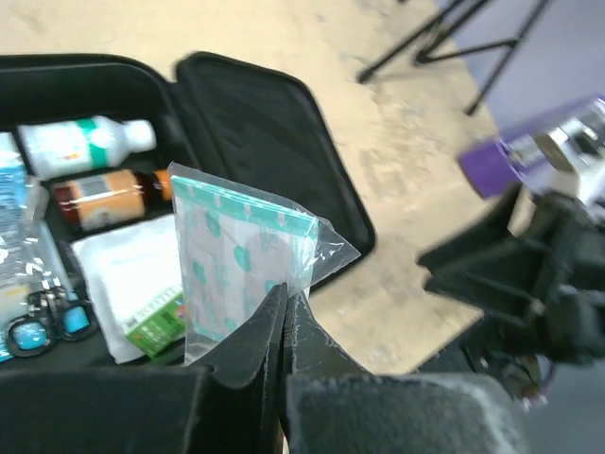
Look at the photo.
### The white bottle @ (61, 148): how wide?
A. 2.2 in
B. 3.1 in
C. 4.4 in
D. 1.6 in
D. 1.6 in

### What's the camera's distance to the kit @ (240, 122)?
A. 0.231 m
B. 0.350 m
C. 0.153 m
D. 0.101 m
B. 0.350 m

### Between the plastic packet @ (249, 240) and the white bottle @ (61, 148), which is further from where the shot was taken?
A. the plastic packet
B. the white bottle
B. the white bottle

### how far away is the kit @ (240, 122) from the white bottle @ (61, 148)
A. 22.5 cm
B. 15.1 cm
B. 15.1 cm

